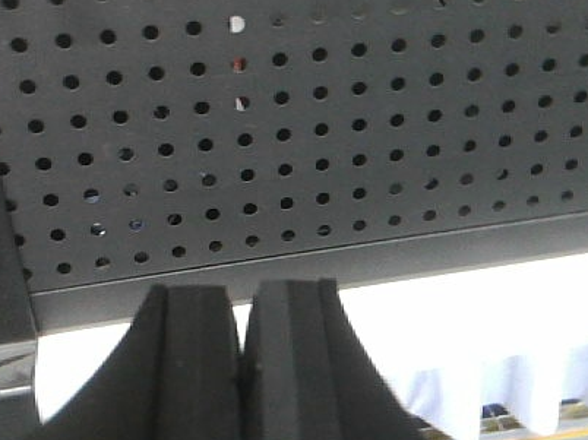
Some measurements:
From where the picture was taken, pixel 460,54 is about 28.4 cm away.
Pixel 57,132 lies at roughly 26.4 cm from the camera.
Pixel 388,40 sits 27.4 cm from the camera.
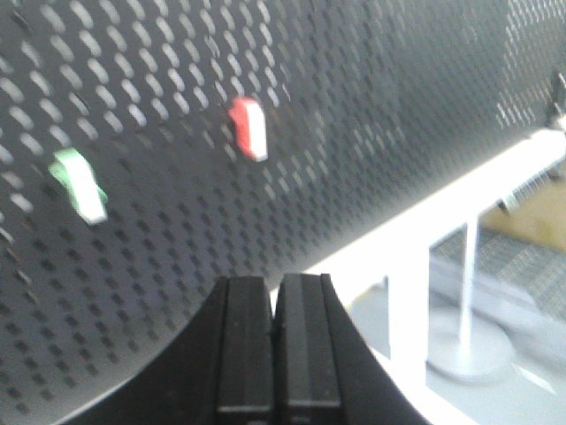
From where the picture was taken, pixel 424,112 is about 46.9 cm away.
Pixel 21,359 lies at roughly 27.9 cm from the camera.
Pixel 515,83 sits 58.9 cm from the camera.
